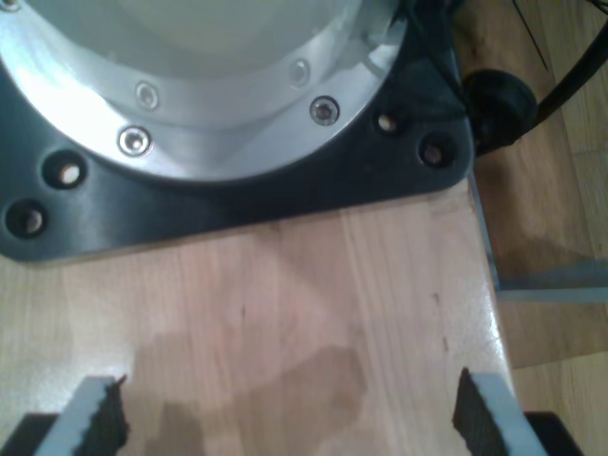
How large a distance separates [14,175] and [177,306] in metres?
0.060

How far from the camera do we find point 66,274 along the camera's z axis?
6.81 inches

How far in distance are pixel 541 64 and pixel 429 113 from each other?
0.953 m

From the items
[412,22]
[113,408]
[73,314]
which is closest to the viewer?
[113,408]

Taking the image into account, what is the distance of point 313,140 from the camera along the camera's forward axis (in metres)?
0.160

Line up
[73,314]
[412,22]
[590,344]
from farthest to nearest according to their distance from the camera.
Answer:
[590,344], [73,314], [412,22]

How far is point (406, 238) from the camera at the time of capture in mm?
183

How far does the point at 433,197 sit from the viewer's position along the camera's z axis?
0.185 metres

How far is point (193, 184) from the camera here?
0.158 meters

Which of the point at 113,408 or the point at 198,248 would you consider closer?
the point at 113,408

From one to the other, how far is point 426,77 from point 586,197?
2.903ft

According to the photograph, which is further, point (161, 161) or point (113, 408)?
point (161, 161)

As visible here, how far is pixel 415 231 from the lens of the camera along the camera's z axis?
0.601 feet

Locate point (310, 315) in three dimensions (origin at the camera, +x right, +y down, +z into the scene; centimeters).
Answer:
(0.2, 2.6, 17.8)

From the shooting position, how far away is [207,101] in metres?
0.114

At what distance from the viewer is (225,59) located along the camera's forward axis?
0.097 meters

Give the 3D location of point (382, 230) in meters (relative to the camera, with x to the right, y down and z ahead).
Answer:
(0.024, -0.001, 0.183)

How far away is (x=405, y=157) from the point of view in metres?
0.181

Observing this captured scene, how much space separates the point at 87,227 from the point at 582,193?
3.113ft

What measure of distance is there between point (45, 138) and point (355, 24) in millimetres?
99

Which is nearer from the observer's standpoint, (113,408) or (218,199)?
(113,408)

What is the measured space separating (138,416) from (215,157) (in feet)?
0.262

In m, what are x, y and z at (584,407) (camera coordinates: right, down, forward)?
(0.428, 0.267, 0.894)
